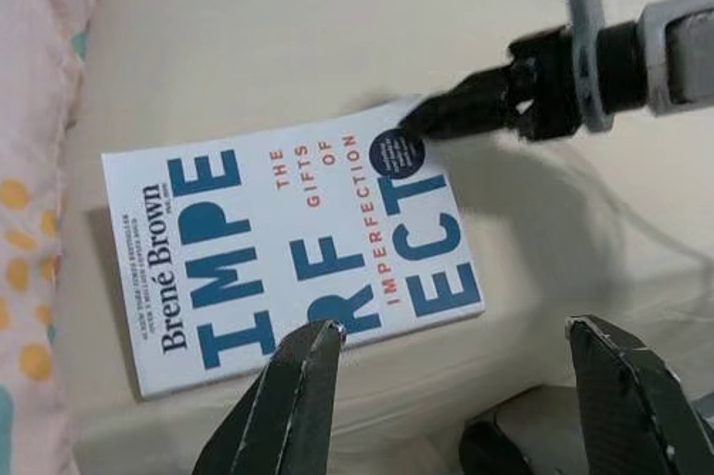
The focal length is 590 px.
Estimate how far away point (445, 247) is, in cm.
34.4
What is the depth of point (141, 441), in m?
0.283
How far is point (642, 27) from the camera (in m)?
0.294
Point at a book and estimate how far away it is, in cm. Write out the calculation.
Position in the image: (253, 236)
Opposite edges: (122, 276), (459, 214)
Size in pixels = sqrt((459 - 122)^2 + (276 - 214)^2) = 343 px
Physical size: about 19.3 cm
Depth = focal length * physical size / size in pixels = 590 * 19.3 / 343 = 33.2 cm
